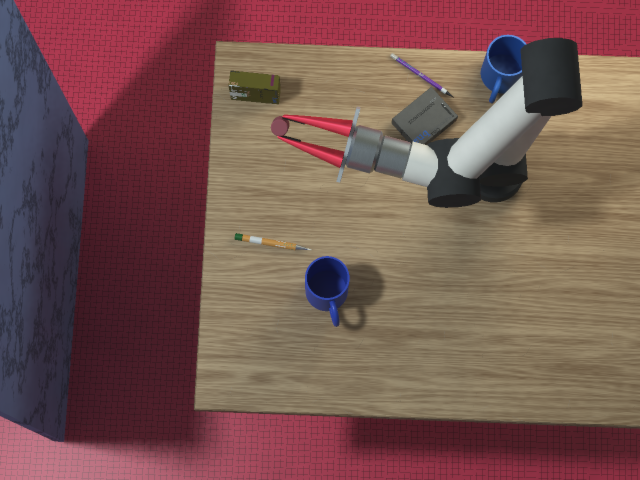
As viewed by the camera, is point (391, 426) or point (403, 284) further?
point (391, 426)

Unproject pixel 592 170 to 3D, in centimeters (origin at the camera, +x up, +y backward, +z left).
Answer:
(11.9, -233.9, -46.6)

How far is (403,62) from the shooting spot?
237.4cm

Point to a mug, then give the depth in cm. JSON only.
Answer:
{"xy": [502, 64], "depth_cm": 237.8}

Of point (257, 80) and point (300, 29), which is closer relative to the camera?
point (257, 80)

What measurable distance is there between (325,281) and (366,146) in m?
0.359

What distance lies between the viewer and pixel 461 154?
6.478ft

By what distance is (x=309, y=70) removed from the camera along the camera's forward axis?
7.801 ft

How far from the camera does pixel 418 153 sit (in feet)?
6.579

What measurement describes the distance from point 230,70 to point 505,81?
465 mm

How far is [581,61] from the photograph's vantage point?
2.384 meters

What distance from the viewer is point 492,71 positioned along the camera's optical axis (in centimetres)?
229.6

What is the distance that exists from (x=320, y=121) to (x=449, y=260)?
1.362 ft

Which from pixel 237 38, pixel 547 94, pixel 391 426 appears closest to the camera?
pixel 547 94

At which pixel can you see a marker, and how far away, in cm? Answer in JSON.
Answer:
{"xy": [269, 242], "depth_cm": 229.5}

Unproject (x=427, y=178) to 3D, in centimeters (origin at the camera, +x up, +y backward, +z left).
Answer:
(9.0, -201.0, -15.8)

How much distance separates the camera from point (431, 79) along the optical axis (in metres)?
2.375

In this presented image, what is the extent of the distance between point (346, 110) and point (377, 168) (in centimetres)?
36.5

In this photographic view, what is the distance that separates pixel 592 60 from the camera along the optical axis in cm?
238.4
